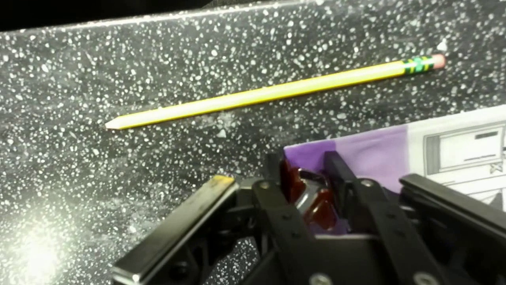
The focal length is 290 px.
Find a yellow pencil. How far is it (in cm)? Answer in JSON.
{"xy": [419, 64], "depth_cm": 15.1}
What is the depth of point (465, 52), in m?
0.152
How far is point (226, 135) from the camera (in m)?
0.176
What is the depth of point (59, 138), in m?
0.179
